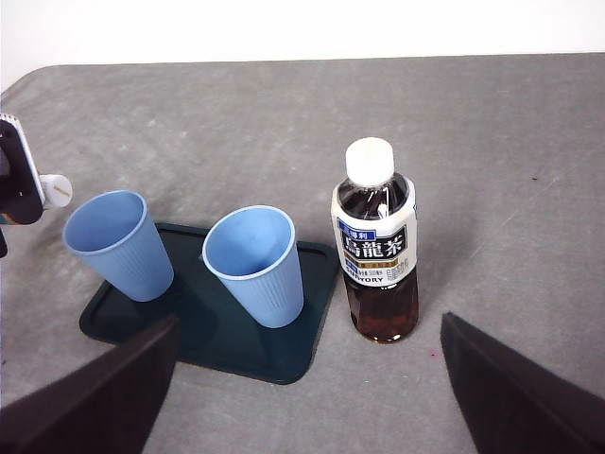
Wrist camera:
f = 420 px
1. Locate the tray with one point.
column 302, row 331
